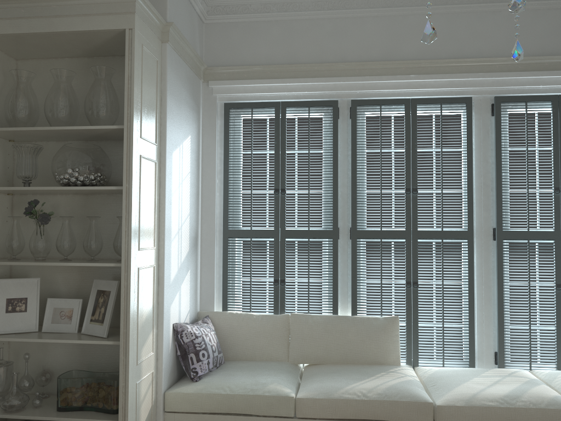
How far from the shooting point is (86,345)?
9.55ft

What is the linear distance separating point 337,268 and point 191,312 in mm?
1093

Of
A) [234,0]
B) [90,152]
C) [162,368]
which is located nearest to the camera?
[90,152]

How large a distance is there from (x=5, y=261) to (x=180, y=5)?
1.91 meters

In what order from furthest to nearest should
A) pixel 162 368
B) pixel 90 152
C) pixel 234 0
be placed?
pixel 234 0, pixel 162 368, pixel 90 152

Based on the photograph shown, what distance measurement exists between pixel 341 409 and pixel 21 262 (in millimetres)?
1945

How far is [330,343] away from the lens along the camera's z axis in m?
3.39

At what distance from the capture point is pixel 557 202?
3403 millimetres

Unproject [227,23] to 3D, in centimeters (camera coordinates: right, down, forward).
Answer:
(-41, -144, 374)

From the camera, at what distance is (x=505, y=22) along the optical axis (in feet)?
11.5

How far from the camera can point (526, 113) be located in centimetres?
345

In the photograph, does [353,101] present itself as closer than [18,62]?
No

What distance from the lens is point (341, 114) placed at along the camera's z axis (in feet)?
12.0

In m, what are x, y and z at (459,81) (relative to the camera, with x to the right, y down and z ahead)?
(1.30, -0.94, 3.53)

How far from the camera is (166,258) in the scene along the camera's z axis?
294 cm

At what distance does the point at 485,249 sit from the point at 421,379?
1041 millimetres

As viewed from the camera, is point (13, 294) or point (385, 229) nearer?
point (13, 294)

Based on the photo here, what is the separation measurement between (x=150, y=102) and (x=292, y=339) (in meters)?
1.87

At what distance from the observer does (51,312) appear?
2.79 m

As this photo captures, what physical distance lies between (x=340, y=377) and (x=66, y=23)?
2602 mm

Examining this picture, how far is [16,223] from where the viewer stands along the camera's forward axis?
282 centimetres

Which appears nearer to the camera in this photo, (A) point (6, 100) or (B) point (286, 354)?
(A) point (6, 100)

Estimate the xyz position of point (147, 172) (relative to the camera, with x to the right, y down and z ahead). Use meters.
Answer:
(-0.75, -0.21, 2.73)
